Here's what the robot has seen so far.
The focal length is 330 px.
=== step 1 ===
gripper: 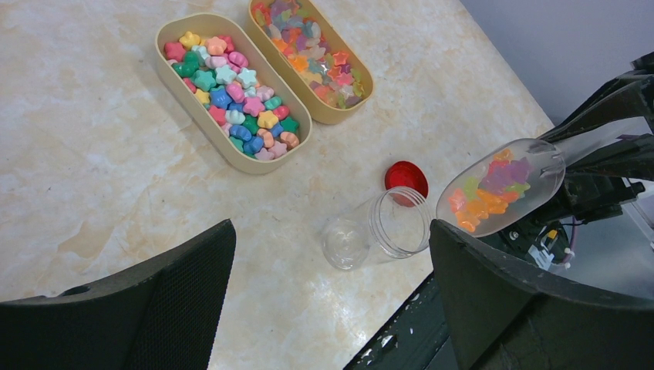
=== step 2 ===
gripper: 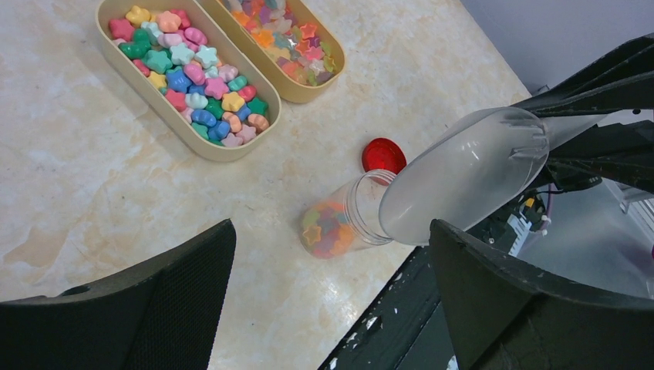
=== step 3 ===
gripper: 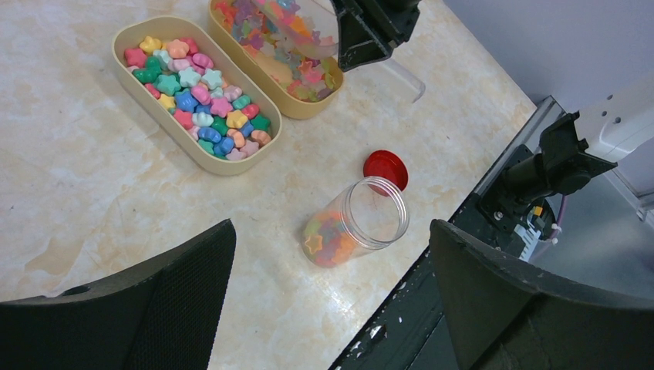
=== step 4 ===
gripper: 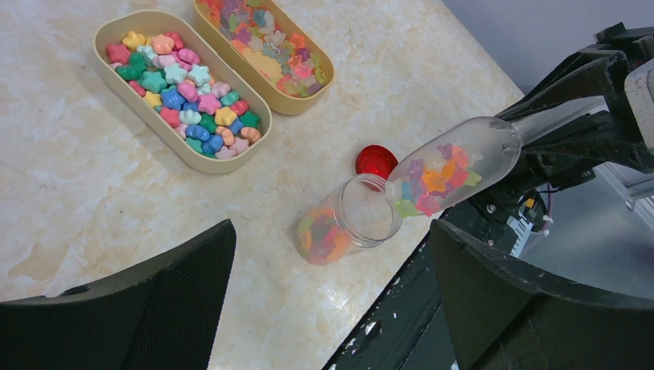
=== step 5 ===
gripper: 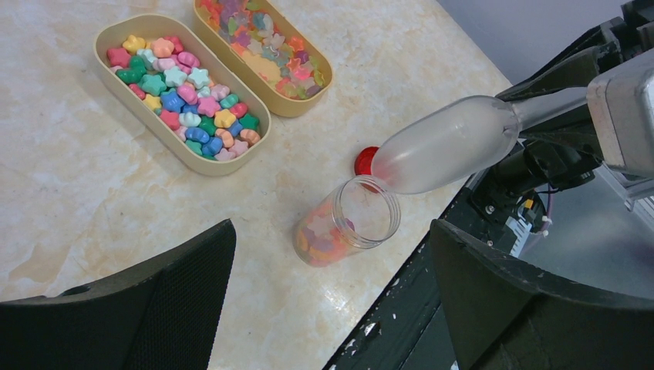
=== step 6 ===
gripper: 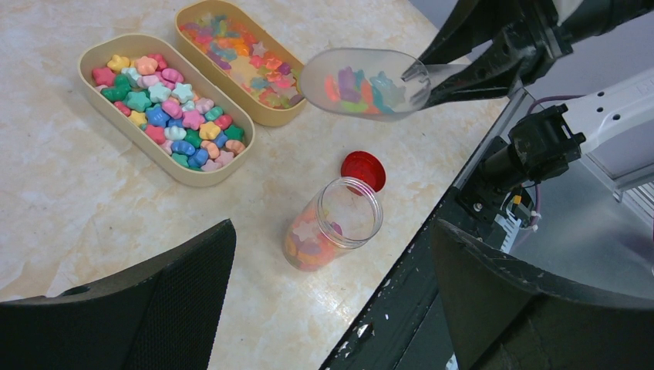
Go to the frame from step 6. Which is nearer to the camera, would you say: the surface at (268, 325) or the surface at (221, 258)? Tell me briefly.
The surface at (221, 258) sits closer.

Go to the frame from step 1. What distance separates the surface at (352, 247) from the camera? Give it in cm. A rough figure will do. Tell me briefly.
It's about 33 centimetres away.

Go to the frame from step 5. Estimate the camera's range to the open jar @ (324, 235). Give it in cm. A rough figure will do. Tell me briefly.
The open jar @ (324, 235) sits about 31 centimetres away.

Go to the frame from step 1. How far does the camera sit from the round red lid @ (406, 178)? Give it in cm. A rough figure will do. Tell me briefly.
It's about 46 centimetres away.

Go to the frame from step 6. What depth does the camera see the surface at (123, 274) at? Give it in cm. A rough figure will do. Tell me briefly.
The camera is 9 centimetres from the surface at (123, 274).

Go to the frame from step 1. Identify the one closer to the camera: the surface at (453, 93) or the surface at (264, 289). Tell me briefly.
Looks like the surface at (264, 289).

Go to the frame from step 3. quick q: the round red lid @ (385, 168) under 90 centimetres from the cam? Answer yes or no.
Yes.

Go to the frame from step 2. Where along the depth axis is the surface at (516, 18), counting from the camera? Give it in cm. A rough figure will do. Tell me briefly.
Close to 69 centimetres.

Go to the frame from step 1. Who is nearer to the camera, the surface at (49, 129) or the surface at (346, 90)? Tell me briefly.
The surface at (49, 129) is closest.

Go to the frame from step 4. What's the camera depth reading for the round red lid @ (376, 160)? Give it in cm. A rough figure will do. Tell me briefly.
Close to 46 centimetres.

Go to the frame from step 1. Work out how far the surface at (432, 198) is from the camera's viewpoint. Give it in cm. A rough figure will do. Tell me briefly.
The depth is 48 centimetres.

